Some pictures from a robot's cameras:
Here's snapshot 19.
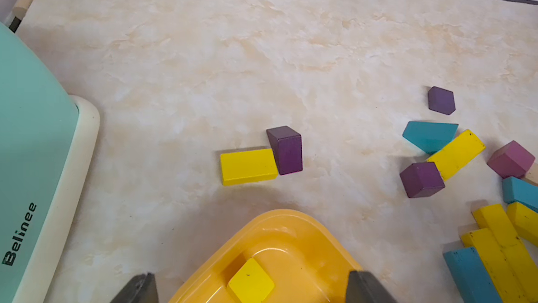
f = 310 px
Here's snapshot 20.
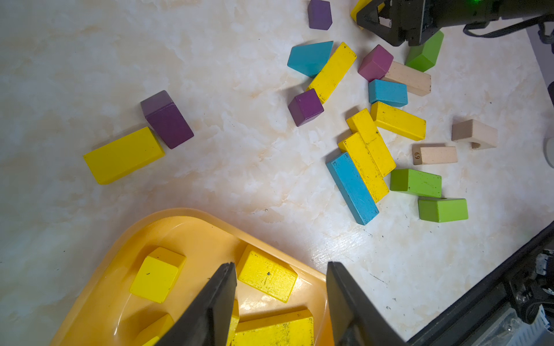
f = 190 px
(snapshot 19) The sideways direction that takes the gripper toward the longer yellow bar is right.
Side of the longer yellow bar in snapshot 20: right.
